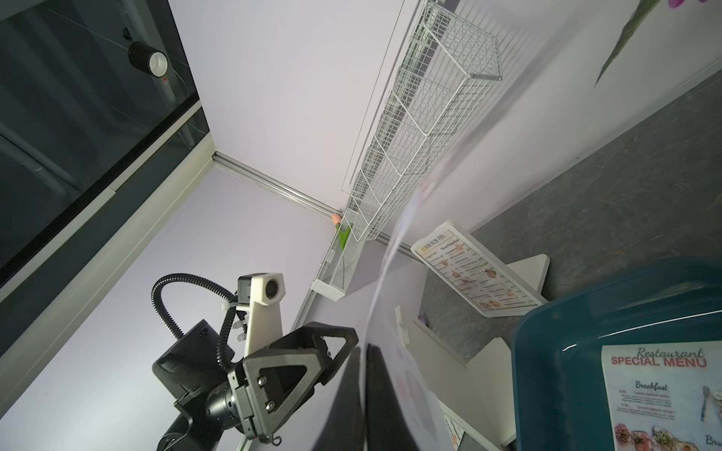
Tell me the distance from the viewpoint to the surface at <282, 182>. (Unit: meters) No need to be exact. 1.00 m
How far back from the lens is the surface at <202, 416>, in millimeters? 263 mm
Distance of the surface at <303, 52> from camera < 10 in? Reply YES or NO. NO
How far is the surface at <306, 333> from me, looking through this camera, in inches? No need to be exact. 11 in
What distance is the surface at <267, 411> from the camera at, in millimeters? 205 mm
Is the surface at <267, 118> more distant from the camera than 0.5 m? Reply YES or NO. YES
